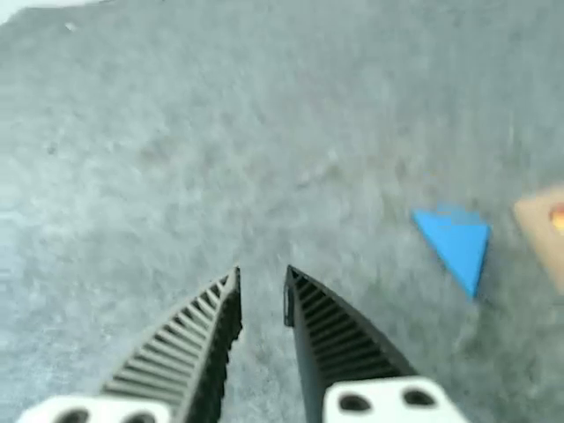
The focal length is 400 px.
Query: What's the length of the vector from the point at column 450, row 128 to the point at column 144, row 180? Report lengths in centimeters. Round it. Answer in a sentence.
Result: The point at column 144, row 180 lies at a distance from the point at column 450, row 128 of about 18cm.
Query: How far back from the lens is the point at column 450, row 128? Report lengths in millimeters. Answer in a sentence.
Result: The camera is separated from the point at column 450, row 128 by 214mm.
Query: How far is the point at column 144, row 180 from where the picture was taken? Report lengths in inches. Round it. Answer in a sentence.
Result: Relative to the camera, the point at column 144, row 180 sits at a depth of 10in.
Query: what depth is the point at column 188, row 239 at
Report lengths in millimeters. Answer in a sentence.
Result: The point at column 188, row 239 appears at a camera distance of 224mm.
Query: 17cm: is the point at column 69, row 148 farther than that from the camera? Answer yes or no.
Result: Yes.
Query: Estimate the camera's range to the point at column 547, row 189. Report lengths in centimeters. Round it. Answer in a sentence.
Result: Along the camera's viewing axis, the point at column 547, row 189 is 18cm out.
